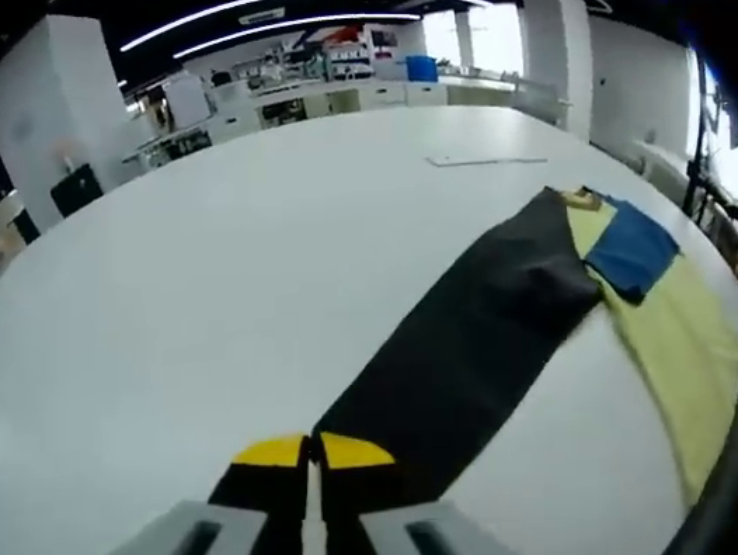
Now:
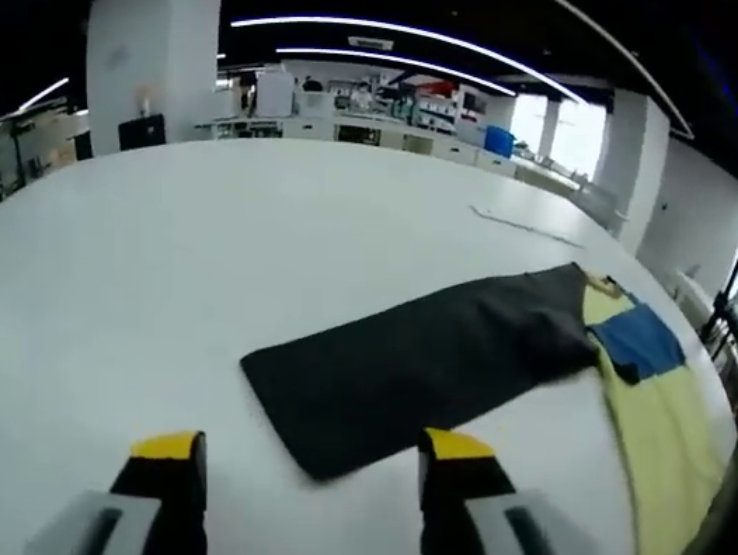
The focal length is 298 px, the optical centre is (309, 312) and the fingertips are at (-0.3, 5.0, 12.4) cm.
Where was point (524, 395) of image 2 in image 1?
[548, 363]
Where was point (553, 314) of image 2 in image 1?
[549, 263]
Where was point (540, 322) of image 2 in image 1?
[541, 281]
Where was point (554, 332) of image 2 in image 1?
[558, 286]
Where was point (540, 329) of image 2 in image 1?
[543, 288]
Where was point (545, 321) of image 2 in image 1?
[545, 277]
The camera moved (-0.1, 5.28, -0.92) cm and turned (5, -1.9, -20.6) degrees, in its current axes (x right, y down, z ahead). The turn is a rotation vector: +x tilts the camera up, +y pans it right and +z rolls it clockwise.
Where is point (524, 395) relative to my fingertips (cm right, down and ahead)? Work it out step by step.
Match in image 1: (548, 363)
Lens distortion: too large to triangulate
Depth by eye ≈ 15.8 cm
Right of the camera ≈ 14.7 cm
Down from the camera ≈ 5.7 cm
From the fingertips = (right, down, depth) - fingertips = (14.7, 5.7, 15.8) - (-0.3, 5.0, 12.4) = (15.0, 0.7, 3.4) cm
Between the fingers? no
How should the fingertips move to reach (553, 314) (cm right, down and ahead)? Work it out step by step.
Match in image 1: (549, 263)
Lens distortion: too large to triangulate
Depth by eye ≈ 21.0 cm
Right of the camera ≈ 23.1 cm
Down from the camera ≈ 0.2 cm
From the fingertips = (right, down, depth) - fingertips = (23.1, 0.2, 21.0) - (-0.3, 5.0, 12.4) = (23.4, -4.8, 8.6) cm
Between the fingers? no
